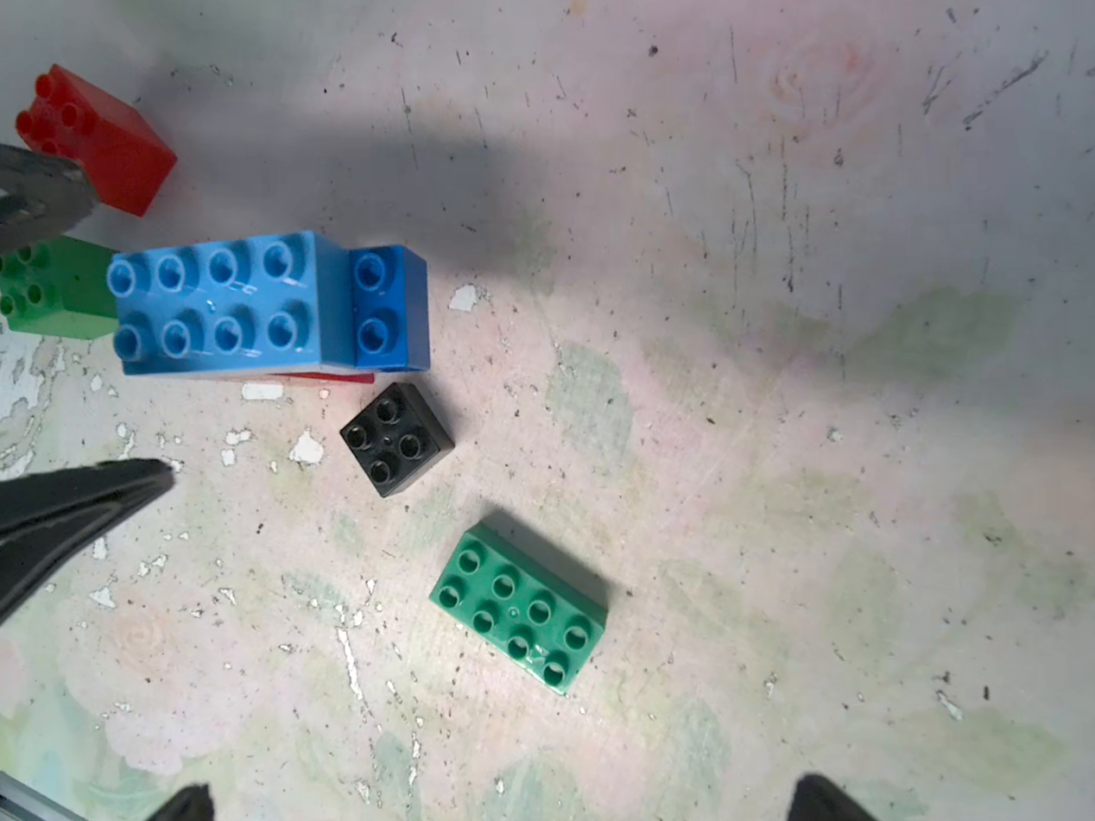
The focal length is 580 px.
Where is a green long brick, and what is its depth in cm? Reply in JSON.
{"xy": [515, 622], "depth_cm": 22.8}
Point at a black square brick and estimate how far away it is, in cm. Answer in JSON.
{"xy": [395, 438], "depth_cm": 23.3}
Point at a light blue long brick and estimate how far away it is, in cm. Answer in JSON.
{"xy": [224, 303], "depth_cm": 15.5}
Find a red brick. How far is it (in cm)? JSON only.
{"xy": [100, 143], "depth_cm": 23.8}
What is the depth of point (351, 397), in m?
0.258
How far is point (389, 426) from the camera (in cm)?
23.3
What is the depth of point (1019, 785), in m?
0.206
